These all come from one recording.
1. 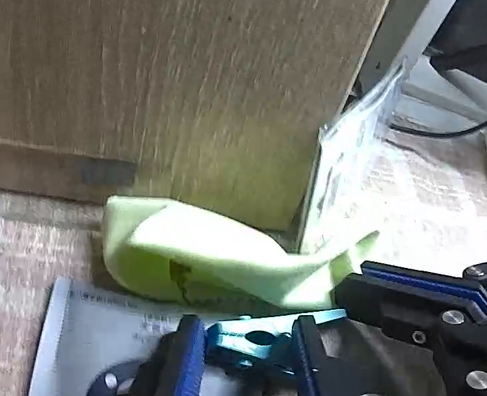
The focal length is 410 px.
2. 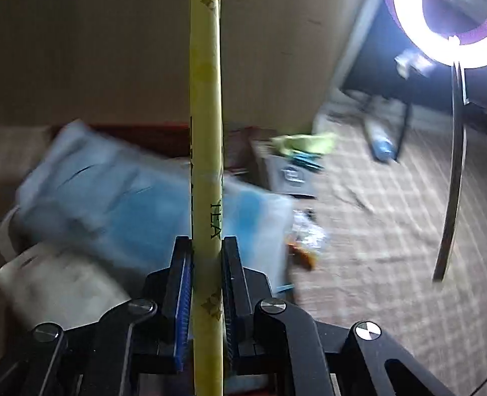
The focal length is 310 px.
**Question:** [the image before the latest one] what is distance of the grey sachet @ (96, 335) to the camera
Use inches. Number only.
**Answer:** 5.3

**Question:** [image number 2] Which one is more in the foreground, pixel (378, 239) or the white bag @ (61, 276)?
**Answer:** white bag @ (61, 276)

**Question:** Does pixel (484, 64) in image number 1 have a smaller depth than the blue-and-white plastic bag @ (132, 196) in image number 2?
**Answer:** No.

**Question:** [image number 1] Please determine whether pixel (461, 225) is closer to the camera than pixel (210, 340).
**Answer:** No.

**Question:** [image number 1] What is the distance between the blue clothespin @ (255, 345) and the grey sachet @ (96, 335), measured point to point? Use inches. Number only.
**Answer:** 2.3

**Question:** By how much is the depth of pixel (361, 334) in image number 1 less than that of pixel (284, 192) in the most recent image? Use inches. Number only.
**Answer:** 10.6

